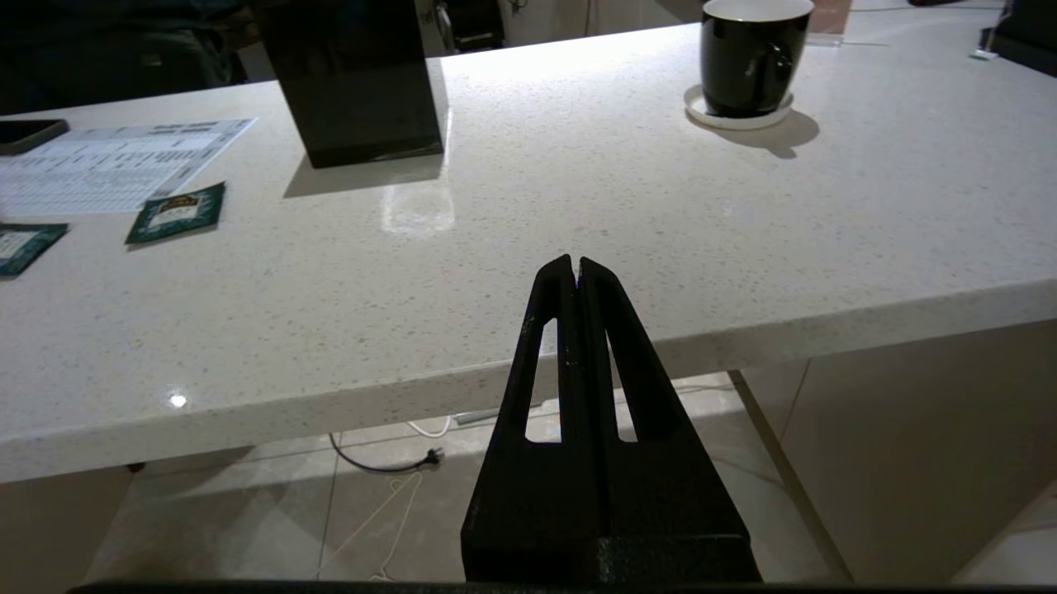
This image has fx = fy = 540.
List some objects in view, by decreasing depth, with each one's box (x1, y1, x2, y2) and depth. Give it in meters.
- white saucer: [684, 85, 794, 130], 0.560 m
- black box: [251, 0, 443, 168], 0.478 m
- green tea bag packet: [126, 182, 225, 244], 0.477 m
- black mug: [700, 0, 813, 118], 0.459 m

